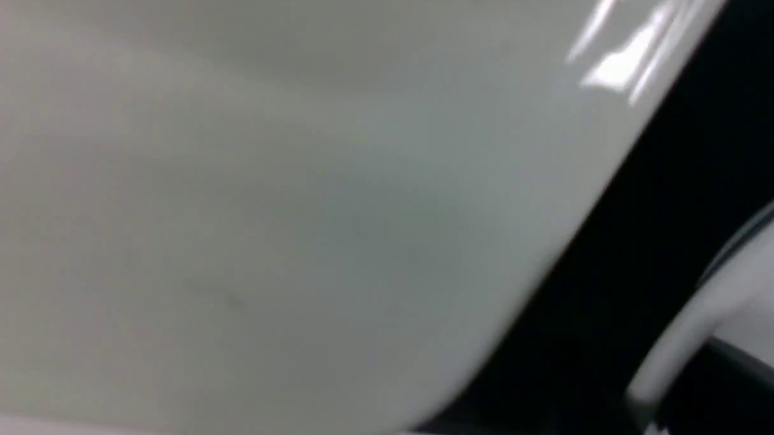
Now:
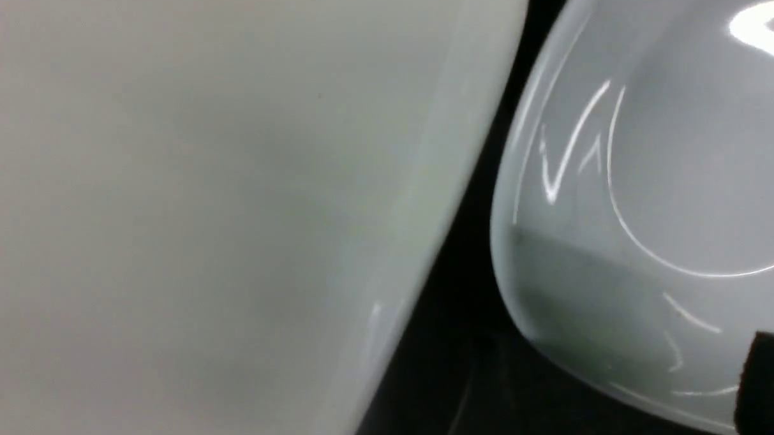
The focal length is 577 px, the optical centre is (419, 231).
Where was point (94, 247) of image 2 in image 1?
out of view
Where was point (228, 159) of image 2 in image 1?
out of view
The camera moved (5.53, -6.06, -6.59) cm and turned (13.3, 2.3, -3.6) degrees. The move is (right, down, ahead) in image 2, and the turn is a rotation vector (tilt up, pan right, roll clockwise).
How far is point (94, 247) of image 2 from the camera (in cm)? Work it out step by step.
Match in image 1: out of view, so can't triangulate
Depth: about 13.5 cm
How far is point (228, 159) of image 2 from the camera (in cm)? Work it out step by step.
Match in image 1: out of view, so can't triangulate
Depth: about 13.1 cm
